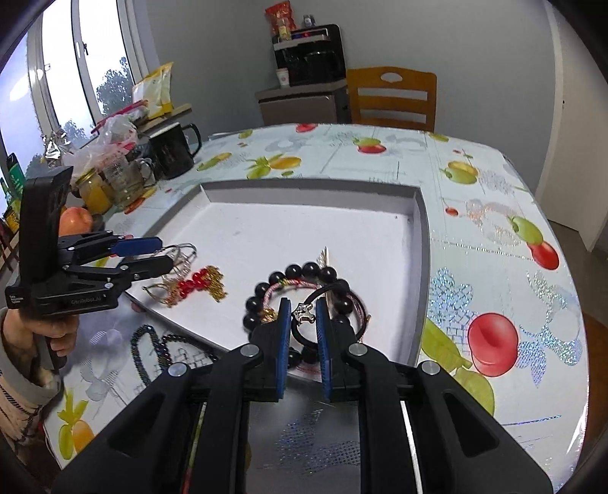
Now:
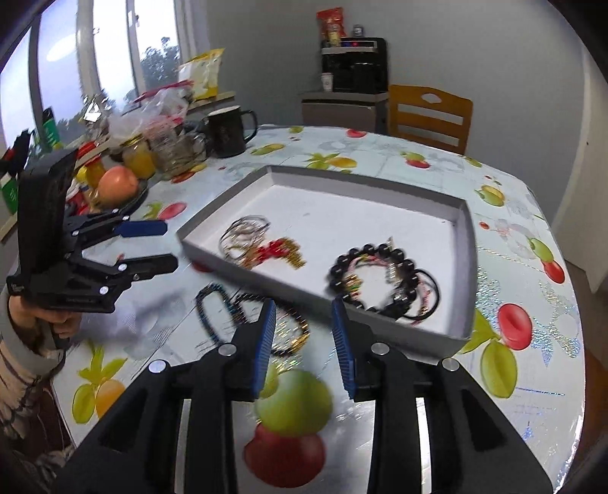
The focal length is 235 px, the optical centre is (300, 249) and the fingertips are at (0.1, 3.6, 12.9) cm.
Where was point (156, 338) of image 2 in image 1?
[107, 381]
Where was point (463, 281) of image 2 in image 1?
[413, 294]
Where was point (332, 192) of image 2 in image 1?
[269, 202]
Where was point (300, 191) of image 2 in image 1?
[235, 206]
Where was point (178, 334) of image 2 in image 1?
[121, 376]
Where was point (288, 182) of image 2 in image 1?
[223, 197]
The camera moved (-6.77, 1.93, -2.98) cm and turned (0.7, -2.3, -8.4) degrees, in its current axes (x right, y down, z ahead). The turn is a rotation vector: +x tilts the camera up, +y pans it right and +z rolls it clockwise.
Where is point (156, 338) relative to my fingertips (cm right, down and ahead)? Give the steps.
In image 1: (107, 381)
Lens distortion: too large to triangulate
Depth ≈ 17.8 cm
Right of the camera ≈ -13.5 cm
Down from the camera ≈ 8.3 cm
Offset = (right, down, depth) - fingertips = (-13.5, 8.3, 17.8) - (0.1, 3.6, 12.9) = (-13.6, 4.7, 4.9) cm
Between the fingers? no
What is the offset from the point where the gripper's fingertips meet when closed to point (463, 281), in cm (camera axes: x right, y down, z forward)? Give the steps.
In image 1: (413, 294)
Lens distortion: too large to triangulate
Depth ≈ 17.5 cm
Right of the camera ≈ 14.8 cm
Down from the camera ≈ 2.9 cm
Offset = (right, down, depth) - fingertips = (14.8, 2.9, 17.5) - (0.1, 3.6, 12.9) = (14.7, -0.7, 4.6) cm
Between the fingers? no
